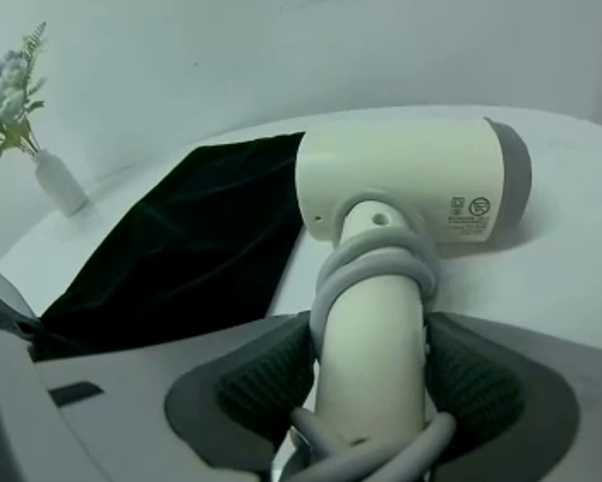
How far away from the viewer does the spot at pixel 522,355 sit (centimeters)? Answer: 5.9cm
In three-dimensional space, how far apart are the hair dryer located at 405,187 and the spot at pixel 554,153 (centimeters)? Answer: 20.9cm
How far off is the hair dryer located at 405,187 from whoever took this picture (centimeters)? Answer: 11.7cm
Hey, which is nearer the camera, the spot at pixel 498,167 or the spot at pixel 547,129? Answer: The spot at pixel 498,167
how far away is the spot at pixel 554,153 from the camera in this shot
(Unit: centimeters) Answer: 16.8cm
